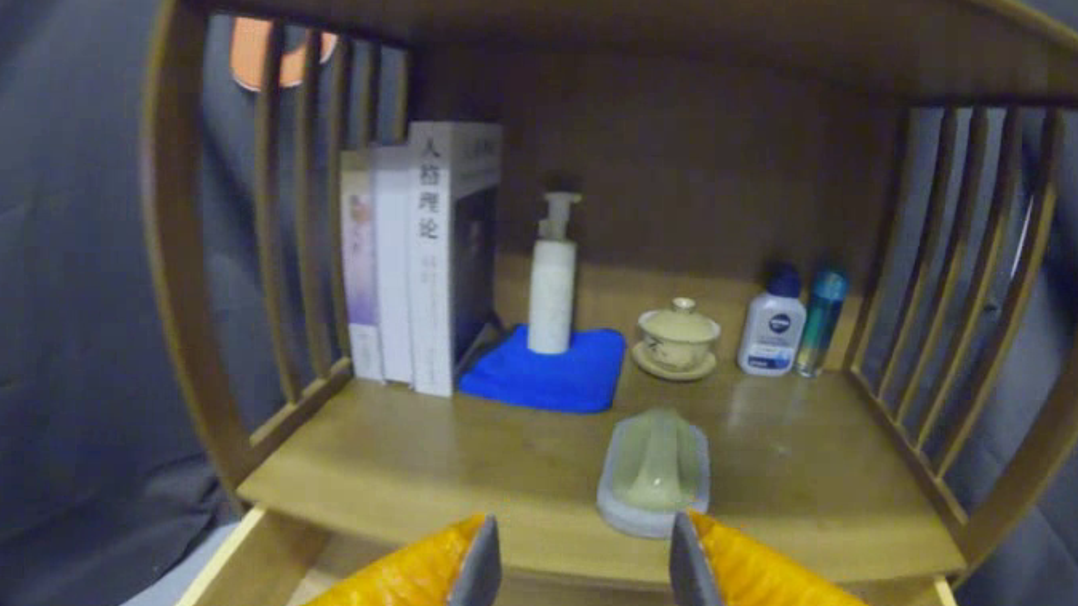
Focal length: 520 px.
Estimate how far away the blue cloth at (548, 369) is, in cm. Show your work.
Real span ≈ 13.6 cm
Endpoints: (474, 367), (620, 372)
Span in pixels = sqrt((620 - 474)^2 + (372 - 367)^2) = 146 px
Depth = focal length * real span / span in pixels = 520 * 13.6 / 146 = 48.4 cm
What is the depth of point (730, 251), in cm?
53.3
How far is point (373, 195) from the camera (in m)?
0.375
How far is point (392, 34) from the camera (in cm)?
36.9
